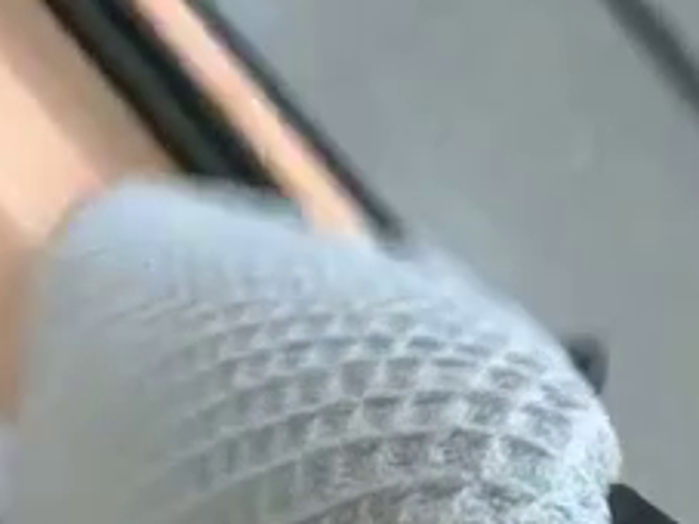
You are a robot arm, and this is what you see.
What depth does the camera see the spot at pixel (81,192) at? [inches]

13.5in

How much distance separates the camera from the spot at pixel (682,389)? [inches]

55.4in

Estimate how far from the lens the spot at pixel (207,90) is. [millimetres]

380mm

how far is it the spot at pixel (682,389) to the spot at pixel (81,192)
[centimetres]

122.6cm

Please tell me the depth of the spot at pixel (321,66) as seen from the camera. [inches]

56.3in

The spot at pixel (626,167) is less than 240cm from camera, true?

yes

